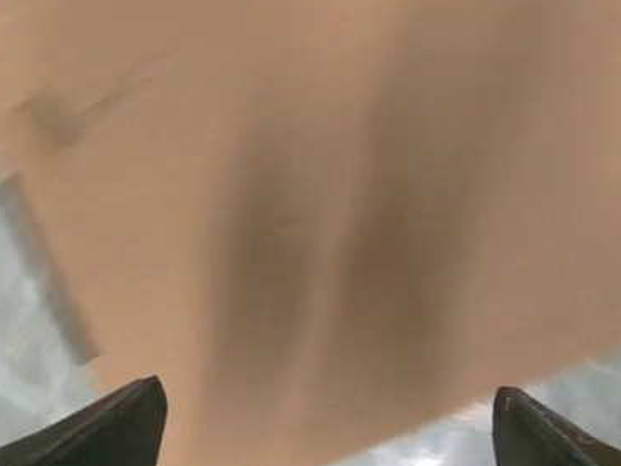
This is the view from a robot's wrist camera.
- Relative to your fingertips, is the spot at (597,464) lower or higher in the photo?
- lower
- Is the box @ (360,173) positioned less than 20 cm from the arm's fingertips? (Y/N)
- Y
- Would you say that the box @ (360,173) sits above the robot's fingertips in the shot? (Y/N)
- Y
